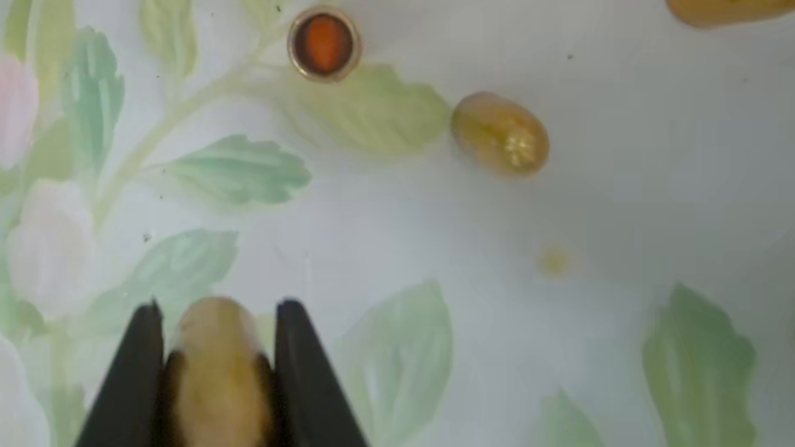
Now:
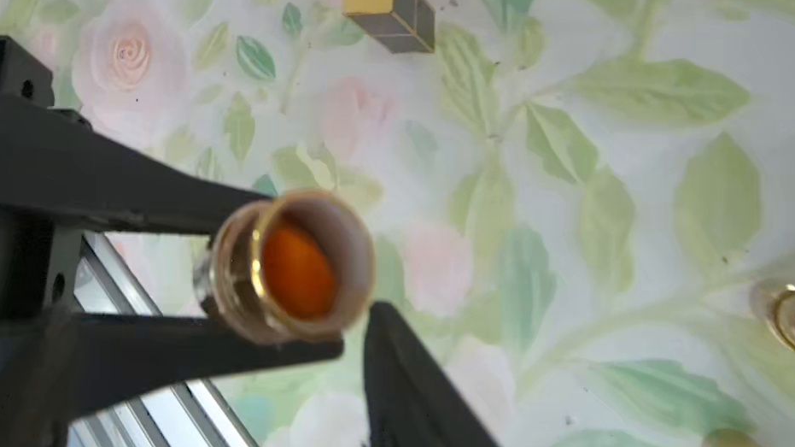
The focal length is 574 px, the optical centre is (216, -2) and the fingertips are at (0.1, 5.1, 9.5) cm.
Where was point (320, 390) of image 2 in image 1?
out of view
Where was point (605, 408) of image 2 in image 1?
[179, 209]
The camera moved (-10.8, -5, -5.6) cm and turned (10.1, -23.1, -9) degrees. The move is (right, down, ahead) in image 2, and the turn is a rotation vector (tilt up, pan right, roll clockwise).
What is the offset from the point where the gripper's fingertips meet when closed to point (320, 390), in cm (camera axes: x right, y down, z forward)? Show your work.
In image 1: out of view, so can't triangulate
Depth by eye ≈ 29.1 cm
Right of the camera ≈ 5.3 cm
Down from the camera ≈ 18.5 cm
From the fingertips = (right, down, depth) - fingertips = (5.3, 18.5, 29.1) - (0.1, 5.1, 9.5) = (5.2, 13.4, 19.6) cm
Between the fingers? no
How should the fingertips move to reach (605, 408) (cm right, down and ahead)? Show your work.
In image 1: (179, 209)
Lens distortion: small
Without the rotation = (179, 209) rotated by (-10.1, 23.1, 9) degrees = (378, 358)
Parallax in x = 378 - 605 = -227 px
Pixels from centre = 378 - 216 = 162 px
Depth = (focal length · move right - pixels from centre · move ahead) / parallax = (574 · (-10.8) - 162 · (-5.6)) / (-227) = (-6199.2 - (-907.2)) / (-227) = -5292 / (-227) = 23.3 cm
Right of the camera ≈ 15.8 cm
Down from the camera ≈ 15.5 cm
From the fingertips = (right, down, depth) - fingertips = (15.8, 15.5, 23.3) - (0.1, 5.1, 9.5) = (15.7, 10.4, 13.8) cm
Between the fingers? no
